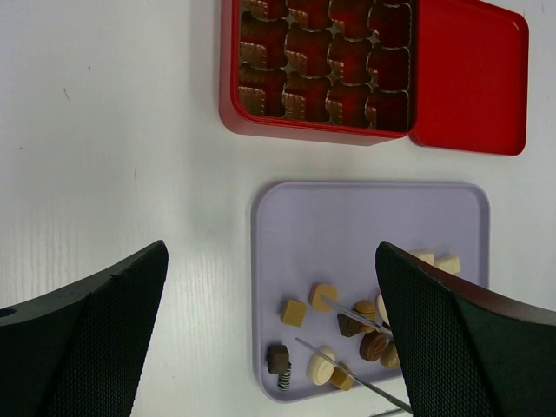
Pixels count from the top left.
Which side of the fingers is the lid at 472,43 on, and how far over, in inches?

9.8 in right

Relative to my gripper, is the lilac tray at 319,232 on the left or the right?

right

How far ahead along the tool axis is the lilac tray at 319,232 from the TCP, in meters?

0.129 m

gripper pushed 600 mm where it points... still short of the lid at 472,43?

no

